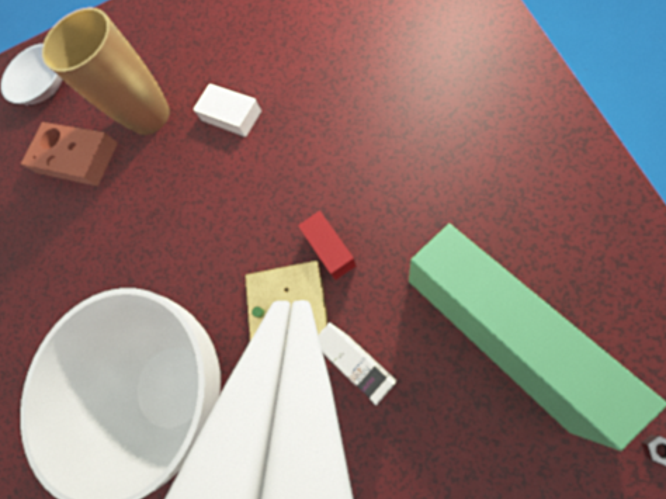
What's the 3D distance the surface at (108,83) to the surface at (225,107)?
Roughly 112 millimetres
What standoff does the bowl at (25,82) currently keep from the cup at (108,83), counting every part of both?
Roughly 114 millimetres
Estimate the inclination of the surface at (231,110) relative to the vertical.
Roughly 90°
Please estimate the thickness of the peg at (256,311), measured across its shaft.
Roughly 10 millimetres
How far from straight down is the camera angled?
Roughly 21°
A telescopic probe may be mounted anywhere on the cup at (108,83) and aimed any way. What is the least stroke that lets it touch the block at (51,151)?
Roughly 21 millimetres
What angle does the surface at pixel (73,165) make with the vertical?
Roughly 90°
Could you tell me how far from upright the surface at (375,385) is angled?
Roughly 90°
